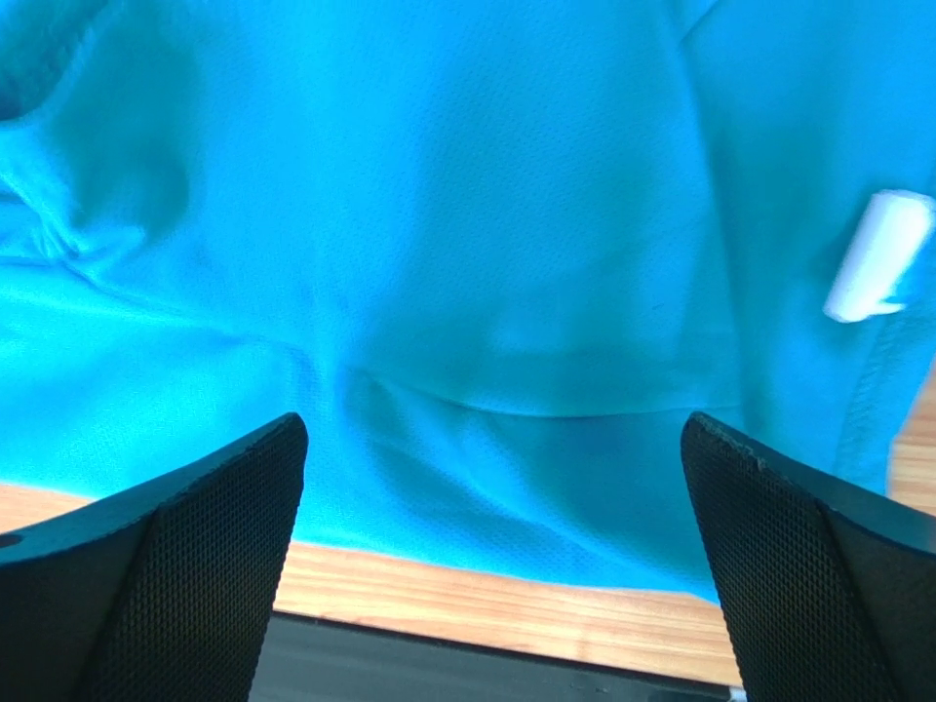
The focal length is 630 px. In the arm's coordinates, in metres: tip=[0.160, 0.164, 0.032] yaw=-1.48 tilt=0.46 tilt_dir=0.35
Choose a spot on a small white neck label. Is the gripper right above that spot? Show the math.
Small white neck label: at (879, 255)
Spot straight below the gripper: (510, 373)
Gap right in the picture ≈ 0.082 m
Gap up in the picture ≈ 0.039 m
Picture right, in the arm's axes = (cos(yaw), sin(yaw)) = (cos(-1.48), sin(-1.48)) = (0.091, -0.996)
Picture up, in the arm's axes = (-sin(yaw), cos(yaw)) = (0.996, 0.091)
Move = gap right × picture right + gap up × picture up = 0.082 × (0.091, -0.996) + 0.039 × (0.996, 0.091) = (0.046, -0.078) m
Goal = tip + move = (0.160, 0.164) + (0.046, -0.078) = (0.206, 0.086) m
Length of the move = √(0.046² + (-0.078)²) = 0.091 m
Lined up (within 0.02 m)? 0.091 ≥ 0.02, so no
